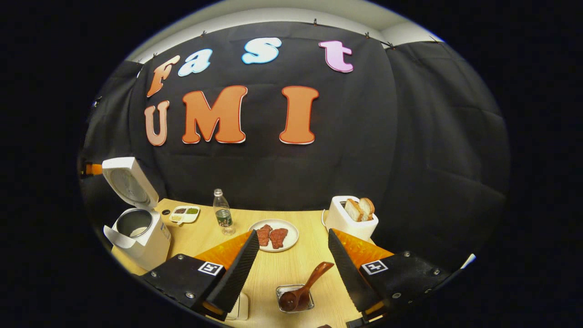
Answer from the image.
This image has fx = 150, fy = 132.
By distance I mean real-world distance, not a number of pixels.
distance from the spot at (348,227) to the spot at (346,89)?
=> about 67.6 cm
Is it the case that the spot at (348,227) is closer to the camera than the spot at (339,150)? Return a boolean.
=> true
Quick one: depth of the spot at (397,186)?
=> about 64.7 cm
